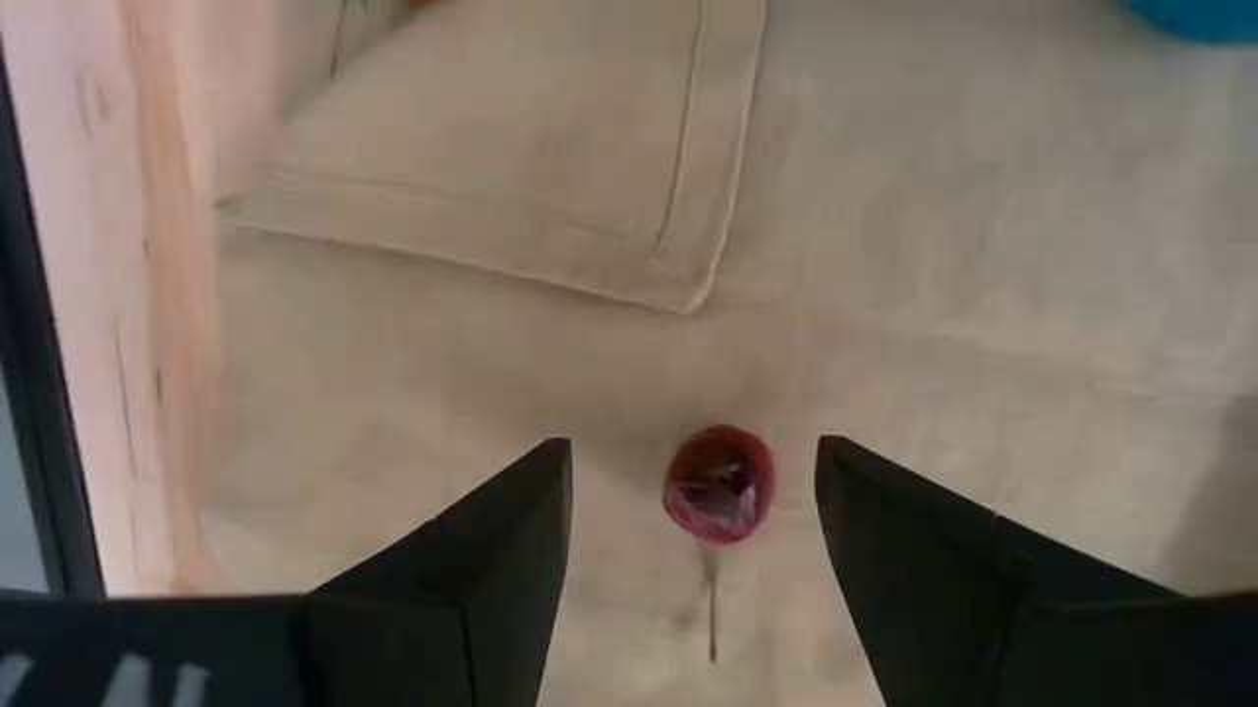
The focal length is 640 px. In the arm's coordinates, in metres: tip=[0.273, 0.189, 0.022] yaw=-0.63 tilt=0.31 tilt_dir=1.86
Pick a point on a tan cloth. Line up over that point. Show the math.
Tan cloth: at (517, 148)
Spot straight below the gripper: (722, 423)
Gap right in the image ~ -0.044 m
Gap up in the image ~ 0.057 m
Image right, in the arm's axes = (cos(yaw), sin(yaw)) = (cos(-0.63), sin(-0.63)) = (0.808, -0.589)
Image up, in the arm's axes = (-sin(yaw), cos(yaw)) = (0.589, 0.808)
Move = gap right * image right + gap up * image up = -0.044 * (0.808, -0.589) + 0.057 * (0.589, 0.808) = (-0.002, 0.072) m
Target = tip + move = (0.273, 0.189) + (-0.002, 0.072) = (0.271, 0.261) m
Distance to move = sqrt((-0.002)**2 + 0.072**2) = 0.072 m
Lined up before moving (within 0.02 m)? 0.072 >= 0.02, so no
